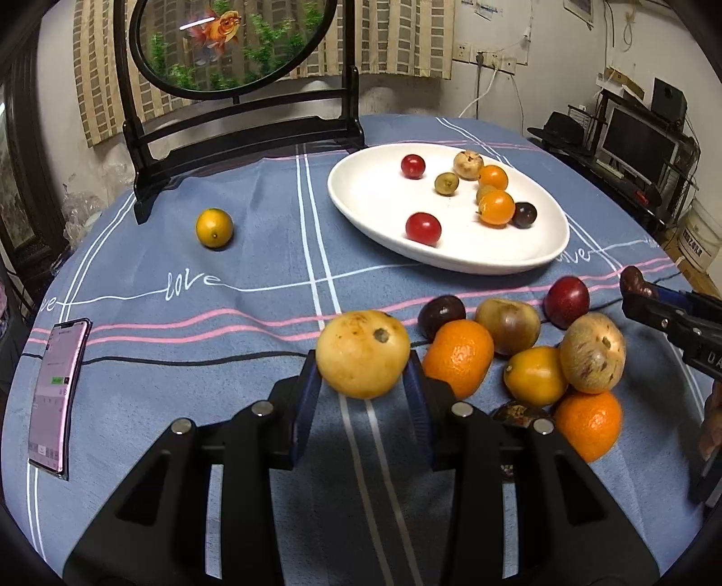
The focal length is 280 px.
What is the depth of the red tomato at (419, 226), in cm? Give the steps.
Physical span ≈ 2.9 cm
Endpoints: (406, 223), (441, 233)
Apparent span = √((441 - 406)² + (233 - 223)²) = 36 px
Depth = focal length × physical span / apparent span = 280 × 2.9 / 36 = 22.6 cm
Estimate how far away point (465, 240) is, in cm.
23.8
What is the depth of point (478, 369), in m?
0.123
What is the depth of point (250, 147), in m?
0.359
